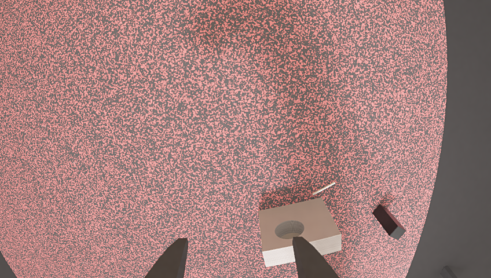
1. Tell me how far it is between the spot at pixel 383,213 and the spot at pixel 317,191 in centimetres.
12.6
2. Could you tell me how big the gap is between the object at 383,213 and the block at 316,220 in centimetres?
9.6
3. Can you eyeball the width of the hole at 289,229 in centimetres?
4.1
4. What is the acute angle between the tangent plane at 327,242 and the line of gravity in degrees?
90
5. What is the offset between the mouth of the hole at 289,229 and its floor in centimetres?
2.4
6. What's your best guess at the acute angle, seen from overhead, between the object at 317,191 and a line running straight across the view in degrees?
30
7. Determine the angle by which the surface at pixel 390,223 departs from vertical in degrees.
0
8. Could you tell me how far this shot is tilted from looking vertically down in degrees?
18
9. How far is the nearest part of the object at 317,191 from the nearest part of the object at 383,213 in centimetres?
10.4
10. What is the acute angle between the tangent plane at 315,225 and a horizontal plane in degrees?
90
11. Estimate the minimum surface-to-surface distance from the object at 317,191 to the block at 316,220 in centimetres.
0.8
